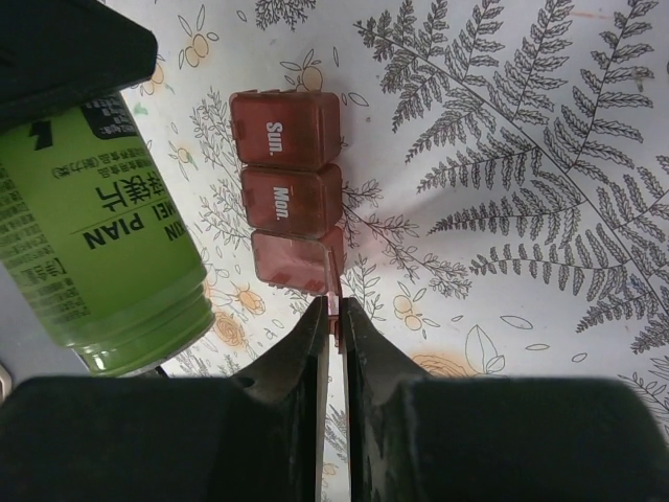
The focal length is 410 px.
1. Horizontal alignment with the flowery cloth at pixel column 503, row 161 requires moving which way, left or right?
right
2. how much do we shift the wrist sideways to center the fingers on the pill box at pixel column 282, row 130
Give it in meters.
0.019 meters left
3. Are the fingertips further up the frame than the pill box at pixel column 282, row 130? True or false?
false
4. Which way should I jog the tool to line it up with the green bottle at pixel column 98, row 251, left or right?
left
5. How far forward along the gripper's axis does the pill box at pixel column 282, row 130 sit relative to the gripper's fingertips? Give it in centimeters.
about 5.5 centimeters
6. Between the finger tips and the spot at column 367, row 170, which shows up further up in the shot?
the spot at column 367, row 170
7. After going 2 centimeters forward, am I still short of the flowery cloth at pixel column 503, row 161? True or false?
true
